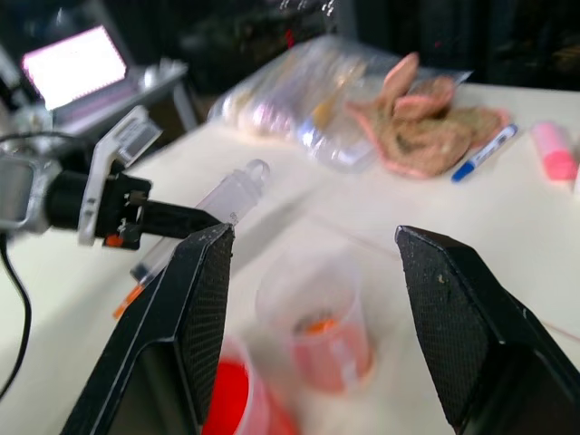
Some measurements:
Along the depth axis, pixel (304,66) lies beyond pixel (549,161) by thirty-two centimetres.
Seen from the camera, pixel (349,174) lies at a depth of fifty-one centimetres.
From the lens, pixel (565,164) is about thirty-eight centimetres away.
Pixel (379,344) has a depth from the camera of twenty-nine centimetres.
